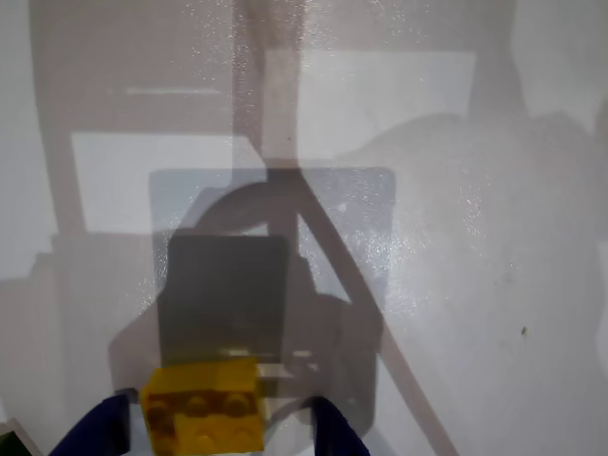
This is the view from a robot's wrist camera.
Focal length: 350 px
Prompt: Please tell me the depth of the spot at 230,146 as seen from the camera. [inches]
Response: 3.1 inches

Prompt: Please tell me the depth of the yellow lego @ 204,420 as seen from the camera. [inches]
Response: 3.3 inches

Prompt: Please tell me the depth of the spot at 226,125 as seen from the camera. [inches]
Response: 3.0 inches

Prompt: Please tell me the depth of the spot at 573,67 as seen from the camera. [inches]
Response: 3.0 inches

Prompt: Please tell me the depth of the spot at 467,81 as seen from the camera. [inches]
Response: 3.0 inches

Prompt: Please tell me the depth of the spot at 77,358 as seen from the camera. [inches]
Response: 3.5 inches

